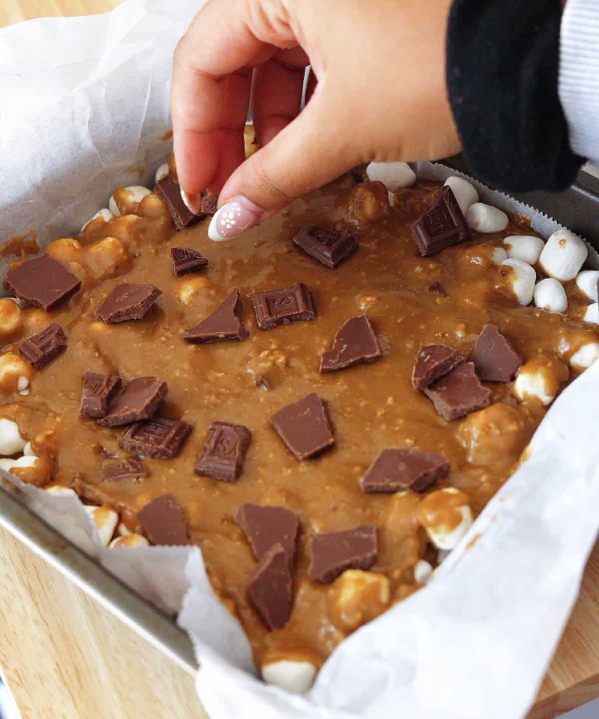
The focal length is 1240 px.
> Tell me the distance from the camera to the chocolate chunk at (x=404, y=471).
The depth is 443 mm.
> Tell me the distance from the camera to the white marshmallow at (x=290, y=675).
The depth is 402 mm.
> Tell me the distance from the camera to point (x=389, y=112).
The depth is 430 mm.
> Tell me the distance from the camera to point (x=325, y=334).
The depth is 501 mm.
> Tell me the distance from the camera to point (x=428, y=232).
The depth is 523 mm.
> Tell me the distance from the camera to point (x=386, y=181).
The depth is 560 mm.
